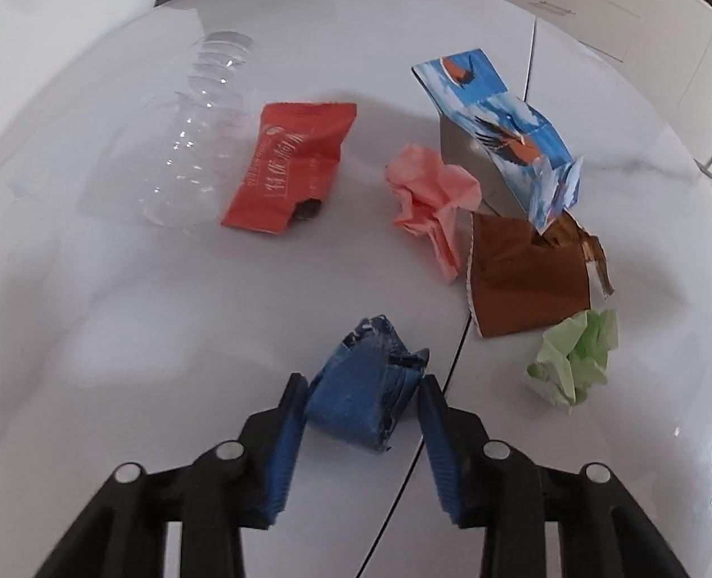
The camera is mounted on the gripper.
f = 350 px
Q: Distance of the spot at pixel x=265, y=358 from the lens (cm)?
A: 13.6
Q: What's the distance to the spot at pixel x=88, y=318 from the camera position (cm)?
A: 15.1
Q: The spot at pixel x=285, y=138 — depth (cm)?
A: 15.3
